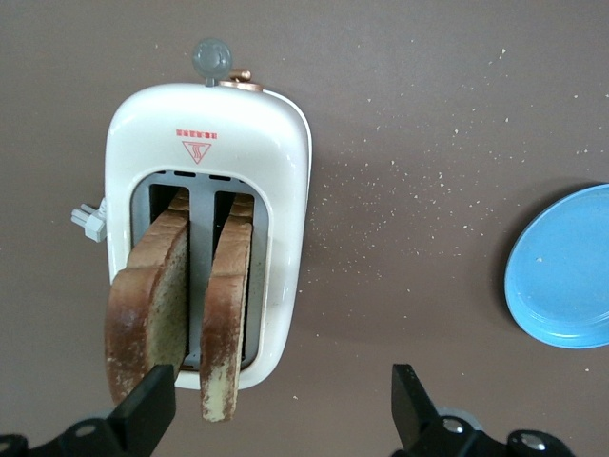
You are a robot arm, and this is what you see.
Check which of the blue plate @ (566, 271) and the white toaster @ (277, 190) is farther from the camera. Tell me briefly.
Looks like the blue plate.
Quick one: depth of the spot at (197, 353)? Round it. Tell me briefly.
Estimated at 11 inches.
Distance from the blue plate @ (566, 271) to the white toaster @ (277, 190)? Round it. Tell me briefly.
Roughly 15 inches.
